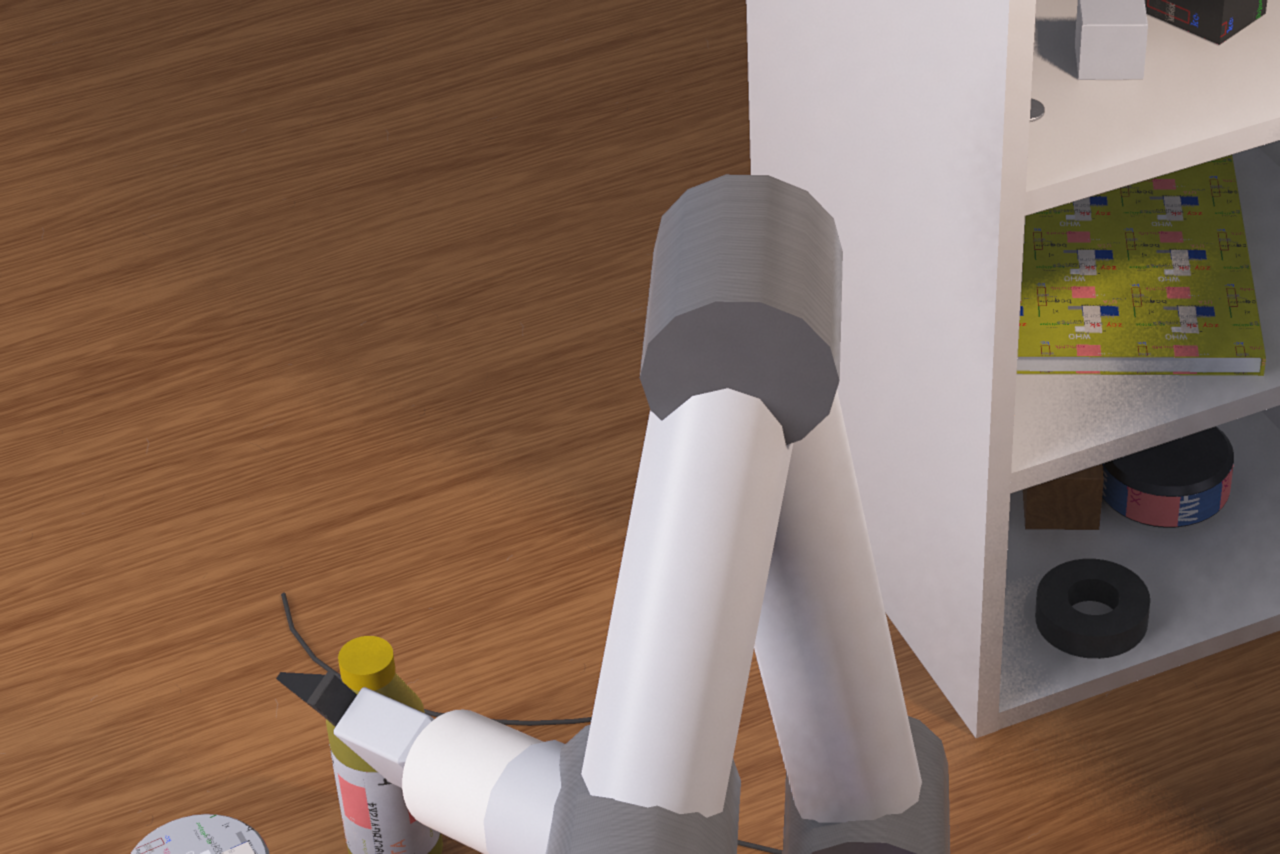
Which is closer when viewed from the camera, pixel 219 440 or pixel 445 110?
pixel 219 440

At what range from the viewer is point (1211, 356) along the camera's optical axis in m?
1.57

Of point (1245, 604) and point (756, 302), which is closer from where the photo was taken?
point (756, 302)

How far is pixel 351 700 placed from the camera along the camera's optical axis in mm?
1359

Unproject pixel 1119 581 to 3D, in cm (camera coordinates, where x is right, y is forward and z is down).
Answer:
(29.4, 169.6, 9.5)

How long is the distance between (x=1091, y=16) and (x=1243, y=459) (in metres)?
0.45

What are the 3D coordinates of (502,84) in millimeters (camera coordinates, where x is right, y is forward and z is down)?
(-110, 2217, -275)

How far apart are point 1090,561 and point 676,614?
0.57m

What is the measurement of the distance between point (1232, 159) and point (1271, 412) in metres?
0.20

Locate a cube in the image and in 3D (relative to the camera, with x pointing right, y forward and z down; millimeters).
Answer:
[1111, 39], at (249, 1457, -204)

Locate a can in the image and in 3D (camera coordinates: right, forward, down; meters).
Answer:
(1172, 480), at (0.336, 1.741, 0.034)

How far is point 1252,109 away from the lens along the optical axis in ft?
4.74

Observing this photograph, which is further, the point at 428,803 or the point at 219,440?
the point at 219,440

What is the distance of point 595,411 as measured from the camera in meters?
1.90

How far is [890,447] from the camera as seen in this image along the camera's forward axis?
64.61 inches

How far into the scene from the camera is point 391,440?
1.88 metres

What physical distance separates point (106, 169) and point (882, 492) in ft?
2.54

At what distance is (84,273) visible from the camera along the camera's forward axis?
2.05 metres

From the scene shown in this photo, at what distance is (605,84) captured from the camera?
87.00 inches
